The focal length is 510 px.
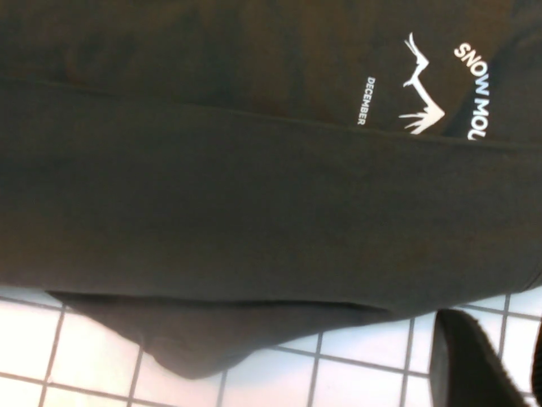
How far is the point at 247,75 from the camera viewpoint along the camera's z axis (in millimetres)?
311

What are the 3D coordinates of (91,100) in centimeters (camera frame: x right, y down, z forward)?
(-10.6, -6.1, 31.9)

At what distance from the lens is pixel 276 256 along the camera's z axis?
28.2cm

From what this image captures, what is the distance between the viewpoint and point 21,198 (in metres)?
0.313

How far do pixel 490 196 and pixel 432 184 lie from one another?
32 millimetres

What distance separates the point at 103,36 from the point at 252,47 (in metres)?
0.092

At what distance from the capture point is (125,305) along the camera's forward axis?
296mm

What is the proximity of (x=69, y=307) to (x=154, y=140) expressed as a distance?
0.348 feet

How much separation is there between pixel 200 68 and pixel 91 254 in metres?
0.126

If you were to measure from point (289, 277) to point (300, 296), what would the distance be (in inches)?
0.48

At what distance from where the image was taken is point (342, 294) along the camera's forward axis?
277 millimetres

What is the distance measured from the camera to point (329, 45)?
1.011 ft

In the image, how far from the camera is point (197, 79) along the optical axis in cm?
31.5

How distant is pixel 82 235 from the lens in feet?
0.994

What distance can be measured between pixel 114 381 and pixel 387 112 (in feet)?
0.708

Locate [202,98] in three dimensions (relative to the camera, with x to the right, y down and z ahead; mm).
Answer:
(-40, -62, 312)

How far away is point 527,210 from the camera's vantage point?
10.70 inches

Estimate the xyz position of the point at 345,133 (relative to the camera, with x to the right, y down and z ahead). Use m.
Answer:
(0.043, -0.041, 0.297)
